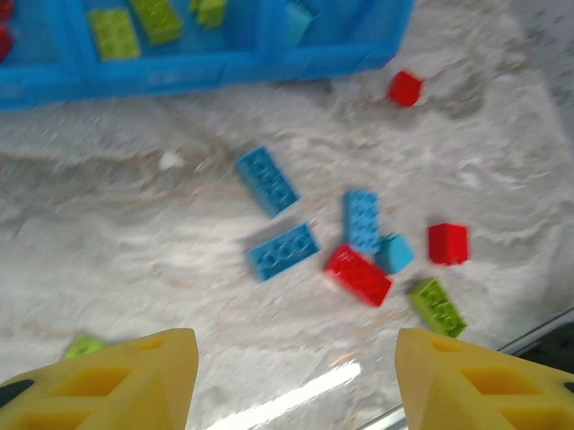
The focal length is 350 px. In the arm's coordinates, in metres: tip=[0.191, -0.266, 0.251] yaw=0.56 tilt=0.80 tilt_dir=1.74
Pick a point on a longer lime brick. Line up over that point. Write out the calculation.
Longer lime brick: at (160, 20)
Going straight down, the gripper lands at: (198, 326)
Gap right in the picture ≈ -0.060 m
Gap up in the picture ≈ 0.277 m
Picture right, in the arm's axes = (cos(yaw), sin(yaw)) = (cos(0.56), sin(0.56)) = (0.847, 0.531)
Picture up, in the arm's axes = (-sin(yaw), cos(yaw)) = (-0.531, 0.847)
Move = gap right × picture right + gap up × picture up = -0.060 × (0.847, 0.531) + 0.277 × (-0.531, 0.847) = (-0.198, 0.203) m
New position = tip + move = (0.191, -0.266) + (-0.198, 0.203) = (-0.007, -0.063) m
Distance to move = √((-0.198)² + 0.203²) = 0.284 m
Lined up before the move (within 0.02 m)? 0.284 ≥ 0.02, so no
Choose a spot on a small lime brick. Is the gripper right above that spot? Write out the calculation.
Small lime brick: at (84, 344)
Going straight down, the gripper lands at: (198, 326)
Gap right in the picture ≈ -0.085 m
Gap up in the picture ≈ -0.013 m
Picture right, in the arm's axes = (cos(yaw), sin(yaw)) = (cos(0.56), sin(0.56)) = (0.847, 0.531)
Picture up, in the arm's axes = (-sin(yaw), cos(yaw)) = (-0.531, 0.847)
Move = gap right × picture right + gap up × picture up = -0.085 × (0.847, 0.531) + (-0.013) × (-0.531, 0.847) = (-0.065, -0.056) m
New position = tip + move = (0.191, -0.266) + (-0.065, -0.056) = (0.126, -0.322) m
Distance to move = √((-0.065)² + (-0.056)²) = 0.086 m
Lined up (within 0.02 m)? 0.086 ≥ 0.02, so no
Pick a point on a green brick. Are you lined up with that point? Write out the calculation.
Green brick: at (441, 317)
Going straight down, the gripper lands at: (198, 326)
Gap right in the picture ≈ 0.245 m
Gap up in the picture ≈ 0.007 m
Picture right, in the arm's axes = (cos(yaw), sin(yaw)) = (cos(0.56), sin(0.56)) = (0.847, 0.531)
Picture up, in the arm's axes = (-sin(yaw), cos(yaw)) = (-0.531, 0.847)
Move = gap right × picture right + gap up × picture up = 0.245 × (0.847, 0.531) + 0.007 × (-0.531, 0.847) = (0.204, 0.136) m
New position = tip + move = (0.191, -0.266) + (0.204, 0.136) = (0.395, -0.130) m
Distance to move = √(0.204² + 0.136²) = 0.245 m
Lined up (within 0.02 m)? 0.245 ≥ 0.02, so no
